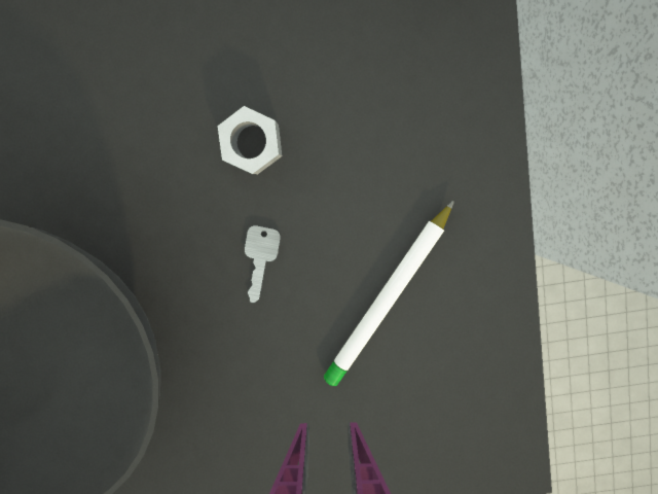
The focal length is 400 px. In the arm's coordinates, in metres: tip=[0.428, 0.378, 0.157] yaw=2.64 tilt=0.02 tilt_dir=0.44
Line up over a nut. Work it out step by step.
Nut: pixel (233, 132)
Going straight down, the gripper lands at: (329, 335)
Gap right in the picture: about -0.051 m
Gap up in the picture: about 0.127 m
Picture right, in the arm's axes = (cos(yaw), sin(yaw)) = (cos(2.64), sin(2.64)) = (-0.877, 0.481)
Picture up, in the arm's axes = (-sin(yaw), cos(yaw)) = (-0.481, -0.877)
Move = gap right * picture right + gap up * picture up = -0.051 * (-0.877, 0.481) + 0.127 * (-0.481, -0.877) = (-0.016, -0.136) m
Target = tip + move = (0.428, 0.378) + (-0.016, -0.136) = (0.412, 0.242) m
Length of the move = sqrt((-0.016)^2 + (-0.136)^2) = 0.137 m
Already lined up (within 0.02 m)? 0.137 >= 0.02, so no
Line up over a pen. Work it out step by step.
Pen: pixel (388, 296)
Going straight down, the gripper lands at: (329, 335)
Gap right in the picture: about 0.037 m
Gap up in the picture: about 0.028 m
Picture right, in the arm's axes = (cos(yaw), sin(yaw)) = (cos(2.64), sin(2.64)) = (-0.877, 0.481)
Picture up, in the arm's axes = (-sin(yaw), cos(yaw)) = (-0.481, -0.877)
Move = gap right * picture right + gap up * picture up = 0.037 * (-0.877, 0.481) + 0.028 * (-0.481, -0.877) = (-0.046, -0.007) m
Target = tip + move = (0.428, 0.378) + (-0.046, -0.007) = (0.382, 0.371) m
Length of the move = sqrt((-0.046)^2 + (-0.007)^2) = 0.047 m
Already lined up (within 0.02 m)? 0.047 >= 0.02, so no
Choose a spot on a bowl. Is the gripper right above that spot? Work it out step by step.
Bowl: pixel (70, 369)
Going straight down, the gripper lands at: (329, 335)
Gap right in the picture: about -0.168 m
Gap up in the picture: about -0.020 m
Picture right, in the arm's axes = (cos(yaw), sin(yaw)) = (cos(2.64), sin(2.64)) = (-0.877, 0.481)
Picture up, in the arm's axes = (-sin(yaw), cos(yaw)) = (-0.481, -0.877)
Move = gap right * picture right + gap up * picture up = -0.168 * (-0.877, 0.481) + (-0.020) * (-0.481, -0.877) = (0.157, -0.063) m
Target = tip + move = (0.428, 0.378) + (0.157, -0.063) = (0.585, 0.315) m
Length of the move = sqrt(0.157^2 + (-0.063)^2) = 0.169 m
Lined up (within 0.02 m)? 0.169 >= 0.02, so no
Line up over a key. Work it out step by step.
Key: pixel (260, 254)
Going straight down, the gripper lands at: (329, 335)
Gap right in the picture: about -0.041 m
Gap up in the picture: about 0.055 m
Picture right, in the arm's axes = (cos(yaw), sin(yaw)) = (cos(2.64), sin(2.64)) = (-0.877, 0.481)
Picture up, in the arm's axes = (-sin(yaw), cos(yaw)) = (-0.481, -0.877)
Move = gap right * picture right + gap up * picture up = -0.041 * (-0.877, 0.481) + 0.055 * (-0.481, -0.877) = (0.010, -0.068) m
Target = tip + move = (0.428, 0.378) + (0.010, -0.068) = (0.438, 0.310) m
Length of the move = sqrt(0.010^2 + (-0.068)^2) = 0.069 m
Already lined up (within 0.02 m)? 0.069 >= 0.02, so no
